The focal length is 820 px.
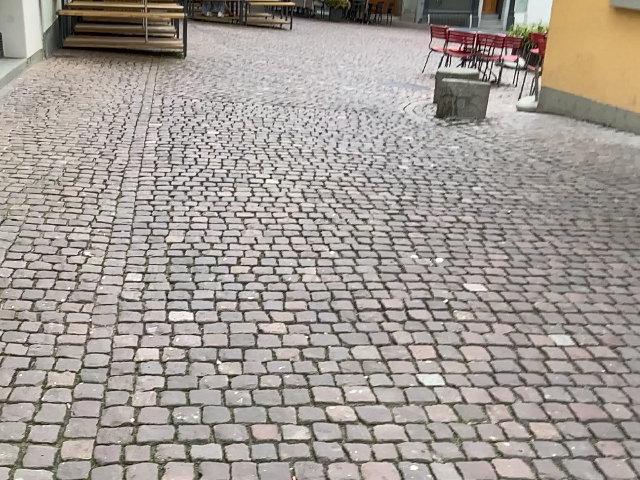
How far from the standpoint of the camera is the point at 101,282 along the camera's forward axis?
3.70 m

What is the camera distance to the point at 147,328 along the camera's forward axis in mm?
3308

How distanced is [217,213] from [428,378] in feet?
6.68

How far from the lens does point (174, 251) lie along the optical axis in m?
4.14

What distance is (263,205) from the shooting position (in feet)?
16.2

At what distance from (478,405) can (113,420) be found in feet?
4.19

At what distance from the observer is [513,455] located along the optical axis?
266cm

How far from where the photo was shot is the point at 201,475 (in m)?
2.39

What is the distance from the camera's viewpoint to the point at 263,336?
3322 millimetres

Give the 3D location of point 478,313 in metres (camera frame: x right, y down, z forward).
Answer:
(0.71, 0.33, 3.73)

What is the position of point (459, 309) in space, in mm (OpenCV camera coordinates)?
(626, 314, 3747)

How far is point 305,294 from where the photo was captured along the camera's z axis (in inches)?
148

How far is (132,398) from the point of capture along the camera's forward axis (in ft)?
9.10

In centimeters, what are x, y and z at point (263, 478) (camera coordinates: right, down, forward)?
(-17, 71, 240)
